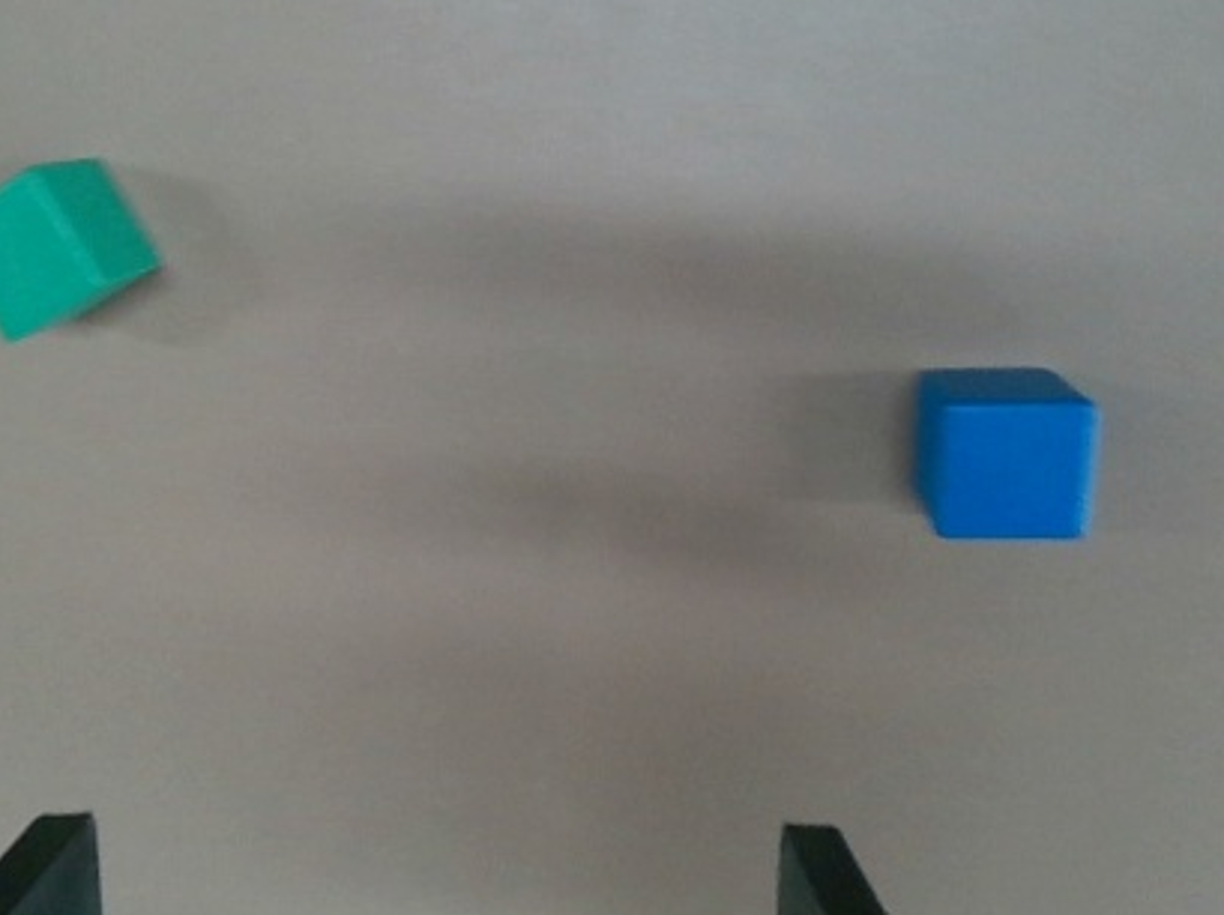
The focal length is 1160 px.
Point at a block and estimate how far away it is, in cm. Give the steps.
Pixel: (49, 243)
Edges: (9, 180), (86, 308)
Size in pixels = sqrt((86 - 9)**2 + (308 - 180)**2) = 149 px
Real size ~ 5.2 cm
Depth = focal length * real size / size in pixels = 1160 * 5.2 / 149 = 40.5 cm
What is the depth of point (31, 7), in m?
0.44
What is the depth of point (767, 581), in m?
0.47
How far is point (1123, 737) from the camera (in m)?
0.46
